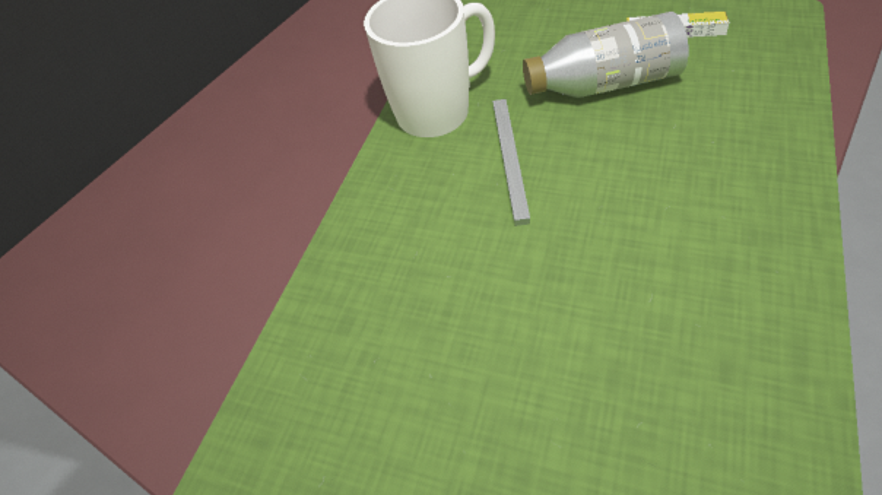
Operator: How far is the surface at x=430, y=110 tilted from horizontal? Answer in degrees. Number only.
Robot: 85
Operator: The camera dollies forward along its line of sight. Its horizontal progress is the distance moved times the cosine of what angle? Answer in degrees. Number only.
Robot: 53
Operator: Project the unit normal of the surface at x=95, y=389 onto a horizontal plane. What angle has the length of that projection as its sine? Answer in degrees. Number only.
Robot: 0
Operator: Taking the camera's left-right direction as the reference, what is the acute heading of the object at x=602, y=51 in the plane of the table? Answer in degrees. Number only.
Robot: 10
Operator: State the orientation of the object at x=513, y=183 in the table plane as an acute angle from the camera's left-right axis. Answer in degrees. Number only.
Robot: 86
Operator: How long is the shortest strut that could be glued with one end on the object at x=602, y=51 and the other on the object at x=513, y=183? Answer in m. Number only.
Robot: 0.020
